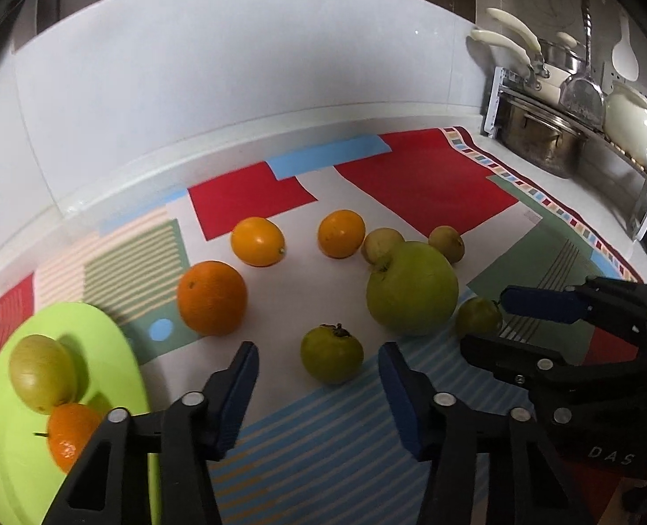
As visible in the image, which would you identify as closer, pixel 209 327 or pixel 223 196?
pixel 209 327

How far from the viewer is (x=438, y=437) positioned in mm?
62

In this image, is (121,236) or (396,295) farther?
(121,236)

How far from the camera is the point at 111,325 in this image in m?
0.12

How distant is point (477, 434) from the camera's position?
0.196ft

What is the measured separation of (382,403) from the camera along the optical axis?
117 mm

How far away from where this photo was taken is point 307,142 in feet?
0.97

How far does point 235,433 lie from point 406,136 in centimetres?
38.4

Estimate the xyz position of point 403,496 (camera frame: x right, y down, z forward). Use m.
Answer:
(0.036, 0.102, 0.082)

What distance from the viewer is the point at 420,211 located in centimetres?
23.4

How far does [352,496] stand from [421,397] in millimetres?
60

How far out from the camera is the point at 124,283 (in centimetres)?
17.1

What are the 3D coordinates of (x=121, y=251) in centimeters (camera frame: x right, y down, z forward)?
(-18.1, -1.3, 19.5)

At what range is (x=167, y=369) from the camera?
0.415 feet

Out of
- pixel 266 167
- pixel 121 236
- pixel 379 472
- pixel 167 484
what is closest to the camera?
pixel 167 484

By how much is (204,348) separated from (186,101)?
0.757 feet

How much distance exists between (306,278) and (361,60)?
292 millimetres

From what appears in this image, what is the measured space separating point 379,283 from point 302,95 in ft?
0.84

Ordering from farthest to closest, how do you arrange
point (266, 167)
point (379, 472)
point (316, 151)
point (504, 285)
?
point (316, 151)
point (266, 167)
point (504, 285)
point (379, 472)

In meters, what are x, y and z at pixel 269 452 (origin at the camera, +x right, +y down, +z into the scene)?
(-0.024, 0.086, 0.099)

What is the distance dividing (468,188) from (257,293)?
0.840 ft

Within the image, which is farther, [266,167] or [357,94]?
[357,94]

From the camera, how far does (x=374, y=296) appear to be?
0.13 metres
